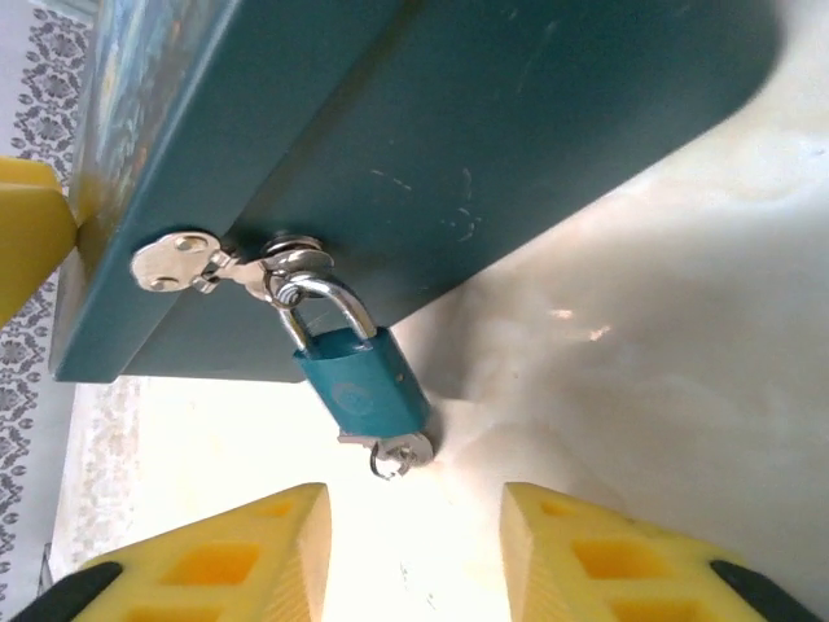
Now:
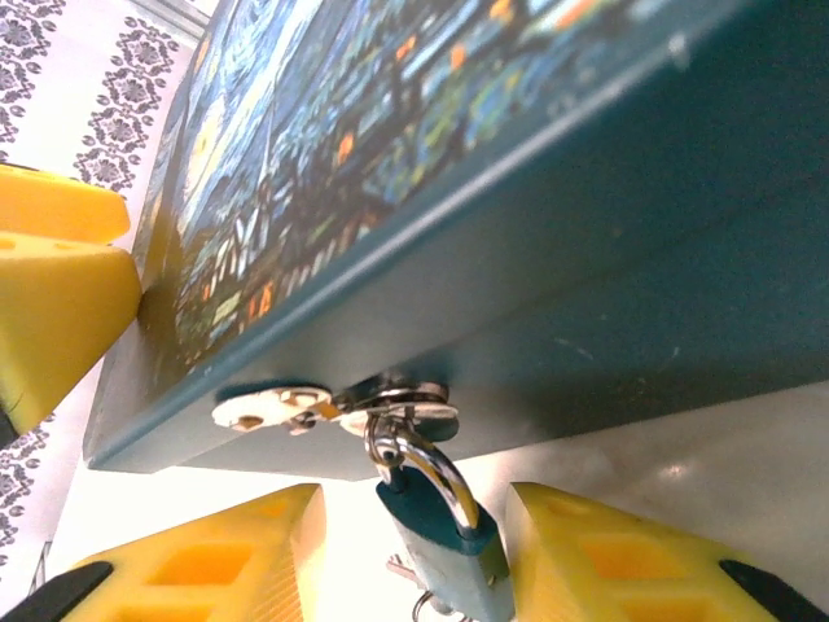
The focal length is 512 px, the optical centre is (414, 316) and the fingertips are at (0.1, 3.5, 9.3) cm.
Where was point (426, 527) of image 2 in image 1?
[337, 358]
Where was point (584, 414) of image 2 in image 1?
[443, 255]
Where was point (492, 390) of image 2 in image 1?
[359, 240]
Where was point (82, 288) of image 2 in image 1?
[20, 216]
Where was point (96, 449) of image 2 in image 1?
[59, 351]
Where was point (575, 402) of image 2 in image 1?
[429, 244]
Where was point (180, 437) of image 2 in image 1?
[121, 318]
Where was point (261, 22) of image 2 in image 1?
out of view
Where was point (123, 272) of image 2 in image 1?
[56, 207]
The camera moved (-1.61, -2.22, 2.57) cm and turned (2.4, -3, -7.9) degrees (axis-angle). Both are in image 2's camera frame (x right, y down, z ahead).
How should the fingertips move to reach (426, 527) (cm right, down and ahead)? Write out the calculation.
In image 1: (337, 358)
Lens distortion: small
With the camera's turn undone = (337, 358) rotated by (-2.4, 3, 7.9) degrees = (357, 370)
Parallax in y = 370 − 527 = -157 px
Pixels from centre = 370 − 316 = 54 px
Depth = (focal length × move down − pixels from centre × move ahead) / parallax = (512 × (-2.22) − 54 × 2.57) / (-157) = (-1136.64 − 138.78) / (-157) = -1275.42 / (-157) = 8.1 cm
Right of the camera = (x − centre x) × depth / focal length = (426 − 414) × 8.1 / 512 = 0.2 cm
Down from the camera = (y − centre y) × depth / focal length = (527 − 316) × 8.1 / 512 = 3.3 cm
Offset = (right, down, depth) − fingertips = (0.2, 3.3, 8.1) − (0.1, 3.5, 9.3) = (0.1, -0.2, -1.2) cm
If I closed now, would that point be between the fingertips? yes
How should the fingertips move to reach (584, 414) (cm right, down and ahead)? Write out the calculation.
In image 1: (443, 255)
Lens distortion: small
With the camera's turn undone = (443, 255) rotated by (-2.4, 3, 7.9) degrees = (476, 283)
Parallax in y = 283 − 414 = -131 px
Pixels from centre = 283 − 316 = -33 px
Depth = (focal length × move down − pixels from centre × move ahead) / parallax = (512 × (-2.22) − (-33) × 2.57) / (-131) = (-1136.64 − (-84.81)) / (-131) = -1051.83 / (-131) = 8.0 cm
Right of the camera = (x − centre x) × depth / focal length = (584 − 414) × 8.0 / 512 = 2.7 cm
Down from the camera = (y − centre y) × depth / focal length = (414 − 316) × 8.0 / 512 = 1.5 cm
Offset = (right, down, depth) − fingertips = (2.7, 1.5, 8.0) − (0.1, 3.5, 9.3) = (2.6, -2.0, -1.3) cm
If I closed now, would that point be between the fingertips? no
